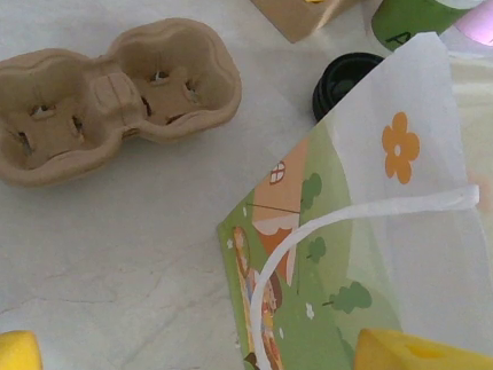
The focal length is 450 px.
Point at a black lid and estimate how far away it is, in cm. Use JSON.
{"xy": [349, 69], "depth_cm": 44.0}
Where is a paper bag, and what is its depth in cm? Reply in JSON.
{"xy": [397, 258], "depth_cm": 16.6}
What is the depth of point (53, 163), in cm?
33.1
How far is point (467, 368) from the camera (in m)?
0.072
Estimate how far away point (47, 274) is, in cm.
35.0
